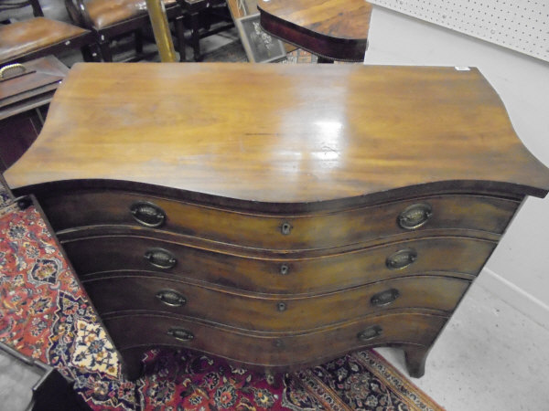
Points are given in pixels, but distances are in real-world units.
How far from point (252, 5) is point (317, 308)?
3007mm

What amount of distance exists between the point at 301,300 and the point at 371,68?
0.77m

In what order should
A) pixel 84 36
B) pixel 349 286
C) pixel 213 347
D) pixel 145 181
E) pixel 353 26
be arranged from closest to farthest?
pixel 145 181
pixel 349 286
pixel 213 347
pixel 353 26
pixel 84 36

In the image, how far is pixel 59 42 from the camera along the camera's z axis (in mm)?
2486

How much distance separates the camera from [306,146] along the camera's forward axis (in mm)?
979

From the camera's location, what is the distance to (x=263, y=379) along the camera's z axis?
1.60 metres

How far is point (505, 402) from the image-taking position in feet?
5.16

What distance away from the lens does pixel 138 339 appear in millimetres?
1401

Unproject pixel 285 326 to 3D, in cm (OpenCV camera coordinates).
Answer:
(4, 38, 122)

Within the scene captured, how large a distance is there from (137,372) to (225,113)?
3.63 ft

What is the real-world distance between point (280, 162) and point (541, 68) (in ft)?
3.48

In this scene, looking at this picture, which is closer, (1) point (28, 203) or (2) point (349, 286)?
(2) point (349, 286)

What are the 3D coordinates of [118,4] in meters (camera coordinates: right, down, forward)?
(-1.08, -1.40, 2.74)

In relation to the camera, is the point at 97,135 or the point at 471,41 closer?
the point at 97,135

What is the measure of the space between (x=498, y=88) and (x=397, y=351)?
3.73ft

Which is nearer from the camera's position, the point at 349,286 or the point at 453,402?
the point at 349,286

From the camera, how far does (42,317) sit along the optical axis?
1793mm

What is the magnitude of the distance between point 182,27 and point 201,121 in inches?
96.8

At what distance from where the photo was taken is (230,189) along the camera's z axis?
34.3 inches

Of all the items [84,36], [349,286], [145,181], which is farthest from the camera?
[84,36]

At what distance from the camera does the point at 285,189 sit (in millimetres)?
873

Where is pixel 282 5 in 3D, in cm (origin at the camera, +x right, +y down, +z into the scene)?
(4, -111, 221)

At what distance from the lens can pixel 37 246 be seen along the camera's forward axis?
2.09 metres
